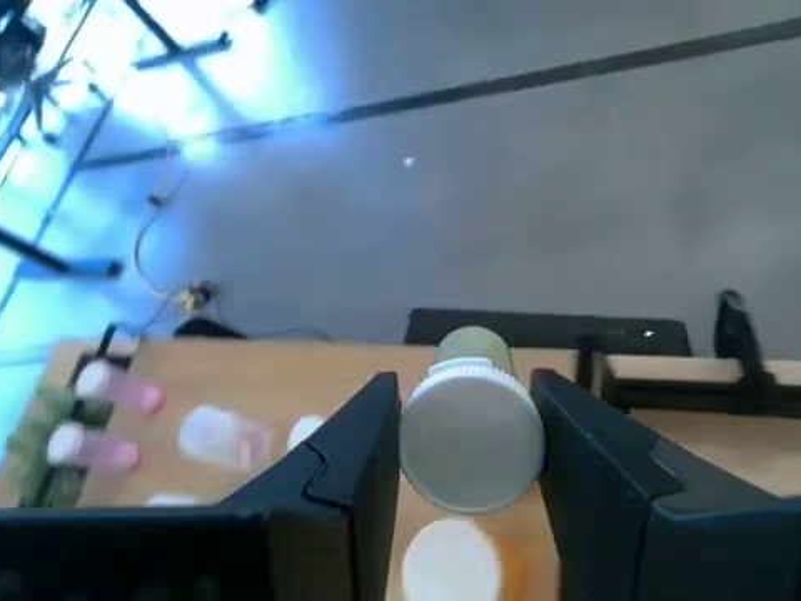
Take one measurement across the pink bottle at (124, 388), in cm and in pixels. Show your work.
Physical size ≈ 7.0 cm
Endpoints: (78, 373), (162, 401)
Apparent size = √((162 - 78)² + (401 - 373)²) = 89 px
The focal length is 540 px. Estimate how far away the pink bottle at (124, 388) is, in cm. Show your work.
Depth = focal length · physical size / apparent size = 540 · 7.0 / 89 = 42.5 cm
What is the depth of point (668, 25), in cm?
162.2
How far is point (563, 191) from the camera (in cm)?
150.2
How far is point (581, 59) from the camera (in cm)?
169.4
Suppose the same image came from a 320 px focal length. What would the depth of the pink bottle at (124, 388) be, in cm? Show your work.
Depth = focal length · physical size / apparent size = 320 · 7.0 / 89 = 25.2 cm
